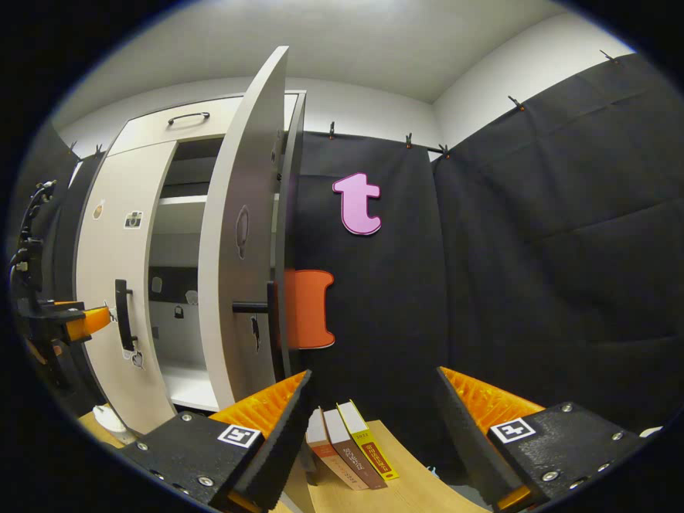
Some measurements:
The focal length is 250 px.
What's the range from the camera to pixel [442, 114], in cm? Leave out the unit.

121.1

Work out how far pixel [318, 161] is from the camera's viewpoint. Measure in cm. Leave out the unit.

58.4

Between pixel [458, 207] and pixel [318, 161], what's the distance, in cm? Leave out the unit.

40.4

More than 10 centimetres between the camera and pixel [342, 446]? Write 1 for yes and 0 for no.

1

